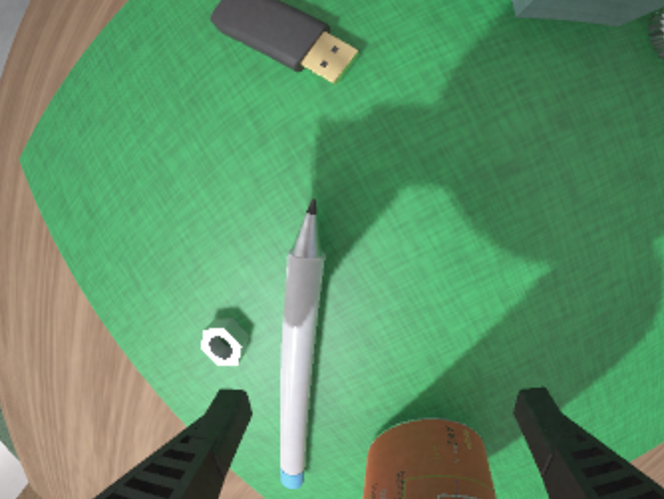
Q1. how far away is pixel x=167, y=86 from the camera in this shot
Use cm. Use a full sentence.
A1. The camera depth at pixel x=167, y=86 is 10.7 centimeters.

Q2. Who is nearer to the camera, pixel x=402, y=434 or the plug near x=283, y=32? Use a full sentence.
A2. Weighing pixel x=402, y=434 against the plug near x=283, y=32 for camera distance, the nearer is the plug near x=283, y=32.

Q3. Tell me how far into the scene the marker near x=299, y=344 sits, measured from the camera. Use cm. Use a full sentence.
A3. The camera depth at the marker near x=299, y=344 is 11.2 centimeters.

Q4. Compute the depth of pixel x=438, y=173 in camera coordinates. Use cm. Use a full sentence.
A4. The camera's distance to pixel x=438, y=173 comes out to 10.0 centimeters.

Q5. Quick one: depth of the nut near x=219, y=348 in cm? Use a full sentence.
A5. Along the camera's viewing axis, the nut near x=219, y=348 is 12.9 centimeters out.

